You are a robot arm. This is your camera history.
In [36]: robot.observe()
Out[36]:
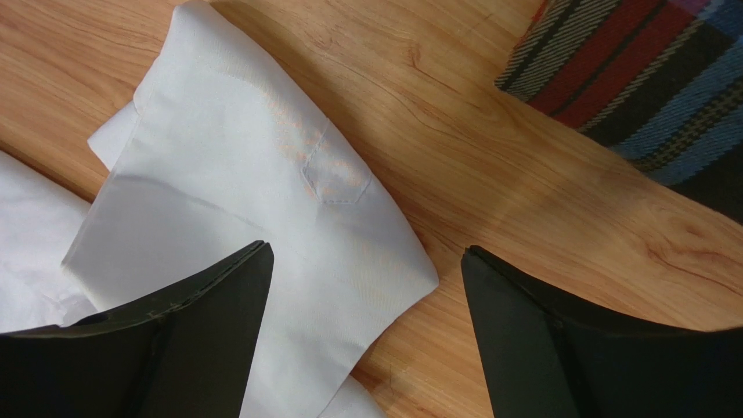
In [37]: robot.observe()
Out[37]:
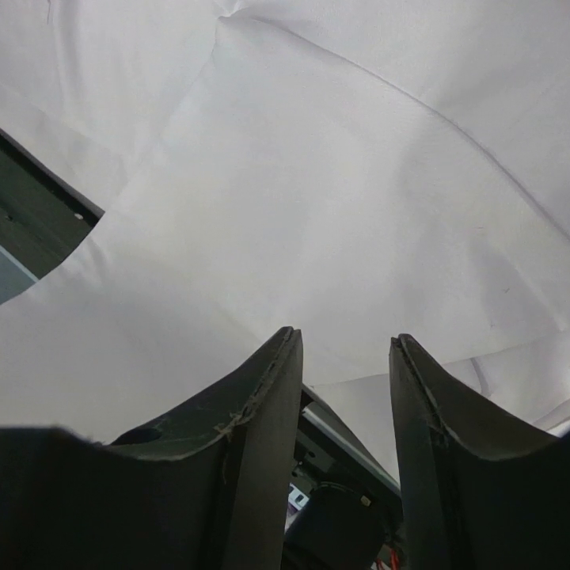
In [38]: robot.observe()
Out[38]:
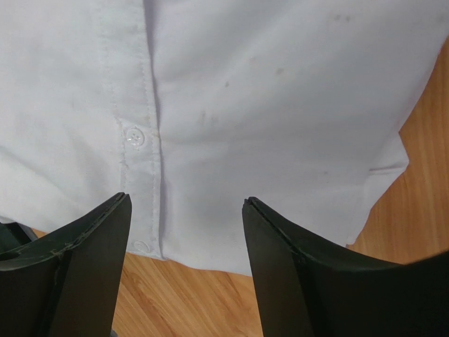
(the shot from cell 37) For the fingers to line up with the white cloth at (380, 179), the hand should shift 0.6 inches right.
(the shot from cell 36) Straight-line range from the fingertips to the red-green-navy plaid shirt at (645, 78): 4.1 inches.
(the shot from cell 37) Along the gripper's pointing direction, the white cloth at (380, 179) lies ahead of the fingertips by 4.1 inches.
